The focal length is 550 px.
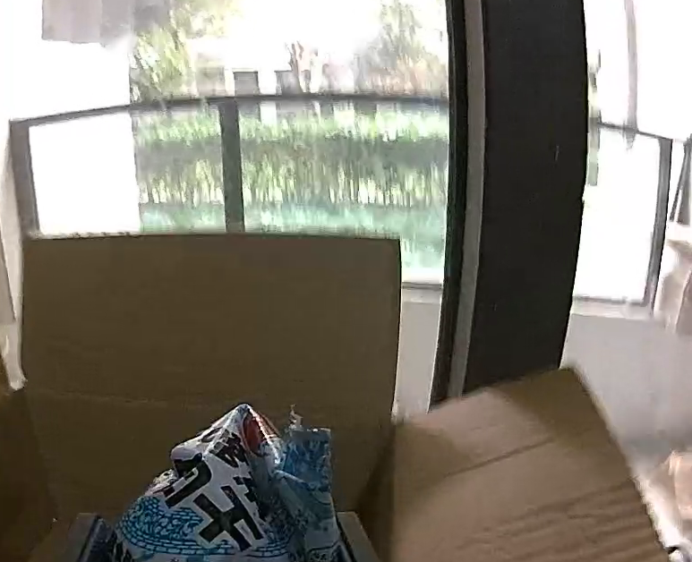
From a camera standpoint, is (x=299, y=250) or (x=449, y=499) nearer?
(x=449, y=499)

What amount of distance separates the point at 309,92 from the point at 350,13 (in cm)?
28.9

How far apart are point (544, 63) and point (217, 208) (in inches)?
61.23

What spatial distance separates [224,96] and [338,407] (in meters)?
1.506

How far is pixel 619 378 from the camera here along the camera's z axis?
182.8 cm

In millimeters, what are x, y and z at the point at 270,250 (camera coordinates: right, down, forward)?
(-47, -20, 346)

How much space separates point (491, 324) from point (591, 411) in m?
0.090

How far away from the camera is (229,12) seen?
155.4 cm

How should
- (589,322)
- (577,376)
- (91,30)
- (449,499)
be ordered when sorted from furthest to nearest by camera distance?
(589,322) > (91,30) > (577,376) > (449,499)

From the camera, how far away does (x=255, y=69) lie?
1.622 metres

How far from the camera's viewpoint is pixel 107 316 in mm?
346

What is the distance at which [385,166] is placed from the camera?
1.726 m

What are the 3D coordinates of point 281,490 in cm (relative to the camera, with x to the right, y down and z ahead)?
(-1.1, 3.9, 9.8)

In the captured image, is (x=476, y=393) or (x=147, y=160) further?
(x=147, y=160)

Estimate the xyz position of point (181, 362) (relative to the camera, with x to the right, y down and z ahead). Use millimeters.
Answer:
(-106, 52, 343)

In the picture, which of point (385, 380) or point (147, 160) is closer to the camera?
point (385, 380)

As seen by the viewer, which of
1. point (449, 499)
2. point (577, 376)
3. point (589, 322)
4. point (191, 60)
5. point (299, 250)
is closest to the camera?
point (449, 499)

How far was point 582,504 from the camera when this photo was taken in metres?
0.202

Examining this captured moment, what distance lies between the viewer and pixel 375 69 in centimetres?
162.6

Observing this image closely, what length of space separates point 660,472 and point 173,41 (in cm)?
209.1

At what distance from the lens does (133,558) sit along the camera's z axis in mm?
89

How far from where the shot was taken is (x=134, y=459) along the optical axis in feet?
1.146

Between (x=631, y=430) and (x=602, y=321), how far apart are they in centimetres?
45.0
